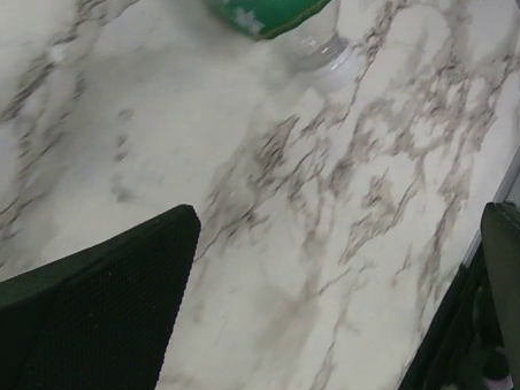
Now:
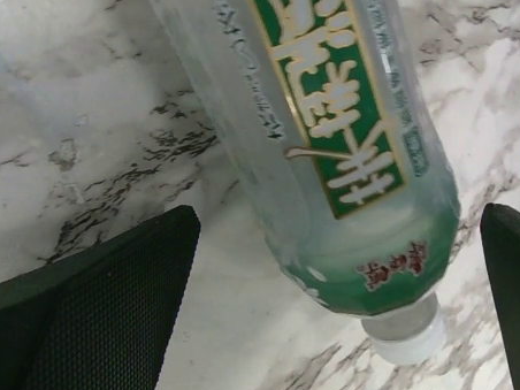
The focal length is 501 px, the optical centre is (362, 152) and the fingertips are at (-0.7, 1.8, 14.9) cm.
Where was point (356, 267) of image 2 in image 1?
out of view
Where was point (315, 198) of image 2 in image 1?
out of view
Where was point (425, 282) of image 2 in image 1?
out of view
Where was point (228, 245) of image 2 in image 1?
[191, 28]
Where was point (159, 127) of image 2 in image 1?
out of view
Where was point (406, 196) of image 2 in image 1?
out of view
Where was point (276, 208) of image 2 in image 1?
out of view
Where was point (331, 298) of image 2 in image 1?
[262, 14]
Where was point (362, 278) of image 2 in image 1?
out of view
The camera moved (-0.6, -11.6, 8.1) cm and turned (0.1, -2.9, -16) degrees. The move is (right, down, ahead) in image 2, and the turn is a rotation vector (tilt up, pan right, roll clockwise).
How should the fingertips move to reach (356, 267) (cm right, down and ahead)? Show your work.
Same point in image 1: out of view, so can't triangulate
Depth: about 14.0 cm
Right of the camera = (x - centre x) * depth / focal length = (356 - 362) * 14.0 / 501 = -0.2 cm
Down from the camera = (y - centre y) * depth / focal length = (267 - 152) * 14.0 / 501 = 3.2 cm
From the fingertips = (right, down, depth) - fingertips = (-0.2, 3.2, 14.0) - (-0.7, 1.8, 14.9) = (0.5, 1.4, -0.9) cm
Between the fingers? yes
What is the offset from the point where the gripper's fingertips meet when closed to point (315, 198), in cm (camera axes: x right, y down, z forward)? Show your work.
Same point in image 1: out of view, so can't triangulate
Depth: about 13.0 cm
Right of the camera = (x - centre x) * depth / focal length = (315 - 362) * 13.0 / 501 = -1.2 cm
Down from the camera = (y - centre y) * depth / focal length = (198 - 152) * 13.0 / 501 = 1.2 cm
From the fingertips = (right, down, depth) - fingertips = (-1.2, 1.2, 13.0) - (-0.7, 1.8, 14.9) = (-0.5, -0.6, -1.9) cm
Between the fingers? no
